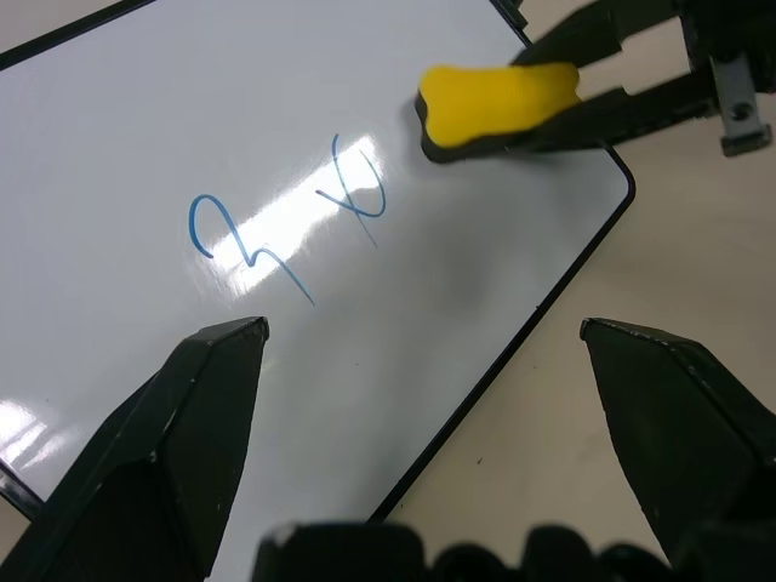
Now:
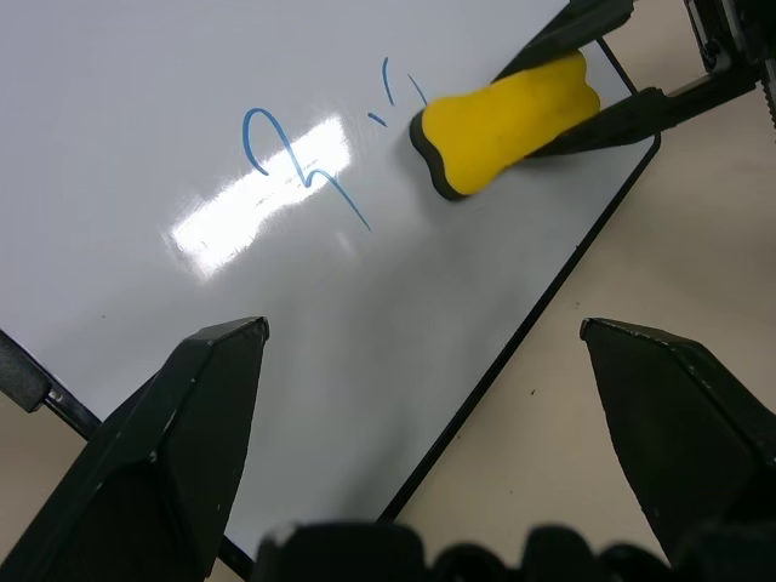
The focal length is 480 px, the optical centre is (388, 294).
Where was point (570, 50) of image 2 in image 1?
moved
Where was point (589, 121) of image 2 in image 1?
moved
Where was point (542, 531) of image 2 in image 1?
on the gripper
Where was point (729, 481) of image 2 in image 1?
on the gripper
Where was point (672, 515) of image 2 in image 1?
on the gripper
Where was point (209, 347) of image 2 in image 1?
on the gripper
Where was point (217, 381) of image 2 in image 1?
on the gripper
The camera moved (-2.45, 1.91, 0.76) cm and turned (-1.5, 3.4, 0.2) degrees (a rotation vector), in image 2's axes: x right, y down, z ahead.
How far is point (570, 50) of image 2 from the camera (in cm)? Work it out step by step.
Same point in image 1: it moved, so can't triangulate
Estimated depth ≈ 18.4 cm
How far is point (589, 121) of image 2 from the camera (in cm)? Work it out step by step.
Same point in image 1: it moved, so can't triangulate
Estimated depth ≈ 18.2 cm
